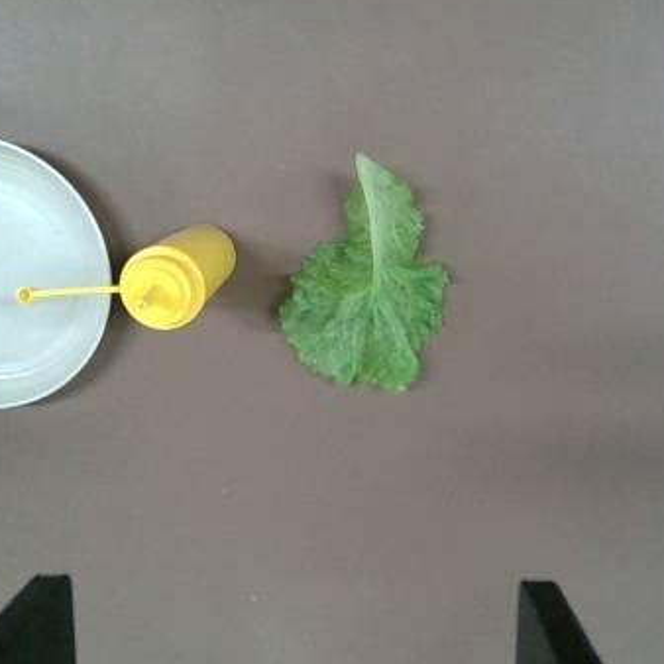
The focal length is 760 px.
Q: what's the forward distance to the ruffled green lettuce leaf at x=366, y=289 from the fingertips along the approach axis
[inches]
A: Roughly 15.2 inches.
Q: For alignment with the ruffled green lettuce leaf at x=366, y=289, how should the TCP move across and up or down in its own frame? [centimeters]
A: Move the gripper 2.4 centimeters right and 3.8 centimeters up.
